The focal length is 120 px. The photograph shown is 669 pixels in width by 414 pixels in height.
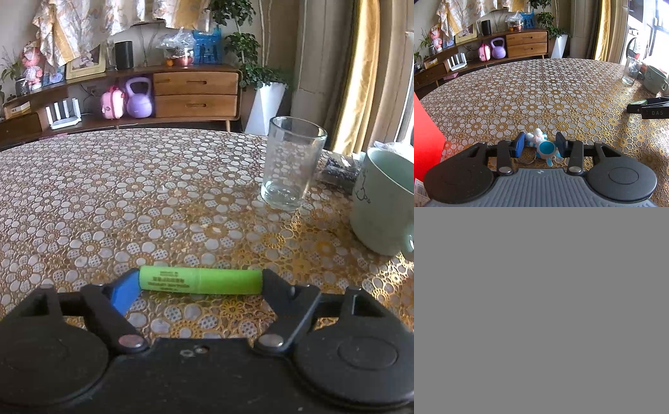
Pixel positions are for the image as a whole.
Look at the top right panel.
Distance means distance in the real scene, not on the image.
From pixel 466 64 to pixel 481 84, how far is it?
140.7 centimetres

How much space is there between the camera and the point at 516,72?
328 mm

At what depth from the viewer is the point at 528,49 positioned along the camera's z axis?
4.458ft

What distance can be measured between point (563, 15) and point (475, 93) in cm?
168.0

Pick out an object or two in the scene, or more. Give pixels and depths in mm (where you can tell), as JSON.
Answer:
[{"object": "green tube", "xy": [637, 102]}, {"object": "keyring", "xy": [547, 148]}, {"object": "flower-patterned tablecloth", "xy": [541, 89], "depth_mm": 263}, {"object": "wooden sideboard", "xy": [525, 43], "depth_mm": 1293}, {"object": "glass", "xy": [631, 72]}]

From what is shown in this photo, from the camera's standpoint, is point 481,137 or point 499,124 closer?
point 481,137

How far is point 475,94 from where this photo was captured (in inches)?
10.03

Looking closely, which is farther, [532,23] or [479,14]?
[532,23]

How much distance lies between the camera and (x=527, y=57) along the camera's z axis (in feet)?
5.356

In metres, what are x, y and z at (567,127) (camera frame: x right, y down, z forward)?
(0.044, 0.034, 0.186)

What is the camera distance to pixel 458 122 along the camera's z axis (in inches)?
7.51

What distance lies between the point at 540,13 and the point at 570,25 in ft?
1.519

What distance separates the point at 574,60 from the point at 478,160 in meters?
0.432

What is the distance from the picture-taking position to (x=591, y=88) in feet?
0.880

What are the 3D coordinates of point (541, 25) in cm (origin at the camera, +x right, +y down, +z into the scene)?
(1.9, -114.6, 143.0)

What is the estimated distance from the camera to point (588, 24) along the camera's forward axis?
1.203 meters

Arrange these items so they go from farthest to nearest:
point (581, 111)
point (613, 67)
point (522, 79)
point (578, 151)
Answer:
point (613, 67) → point (522, 79) → point (581, 111) → point (578, 151)

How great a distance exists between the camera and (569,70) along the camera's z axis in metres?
0.336
